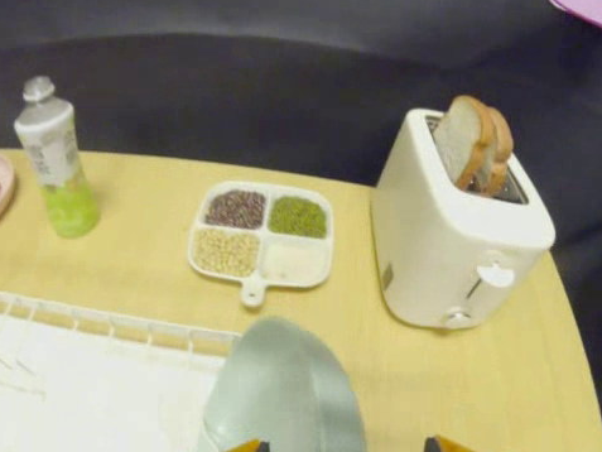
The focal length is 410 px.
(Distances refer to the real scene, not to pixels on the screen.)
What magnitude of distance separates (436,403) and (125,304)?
344 millimetres

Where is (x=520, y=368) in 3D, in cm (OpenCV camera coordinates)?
(25.7, 18.5, 39.9)

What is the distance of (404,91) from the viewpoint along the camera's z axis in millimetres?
576

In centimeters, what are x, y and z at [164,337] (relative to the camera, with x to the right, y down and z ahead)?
(-13.4, 11.7, 36.2)

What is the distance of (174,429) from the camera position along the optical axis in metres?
0.295

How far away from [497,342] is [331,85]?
0.471 metres

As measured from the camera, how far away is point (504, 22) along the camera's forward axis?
468mm

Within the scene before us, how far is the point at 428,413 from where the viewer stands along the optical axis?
0.347 meters

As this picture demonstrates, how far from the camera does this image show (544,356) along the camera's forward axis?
41.4 cm

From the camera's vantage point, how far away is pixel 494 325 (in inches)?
17.64

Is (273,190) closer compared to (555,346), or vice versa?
(555,346)

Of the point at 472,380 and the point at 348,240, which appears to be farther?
the point at 348,240

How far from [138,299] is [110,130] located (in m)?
0.404

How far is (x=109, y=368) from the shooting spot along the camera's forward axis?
1.075 feet

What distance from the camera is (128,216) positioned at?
50.2cm

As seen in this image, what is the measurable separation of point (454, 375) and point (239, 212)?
13.58 inches

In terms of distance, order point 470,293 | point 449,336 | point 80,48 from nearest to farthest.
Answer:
point 470,293 < point 449,336 < point 80,48

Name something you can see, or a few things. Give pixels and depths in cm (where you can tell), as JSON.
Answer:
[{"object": "white toaster", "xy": [453, 230], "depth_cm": 33.4}, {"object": "green bottle", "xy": [56, 160], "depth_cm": 36.5}, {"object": "wooden table", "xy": [441, 381], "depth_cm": 37.8}, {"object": "white wire dish rack", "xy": [11, 407]}]
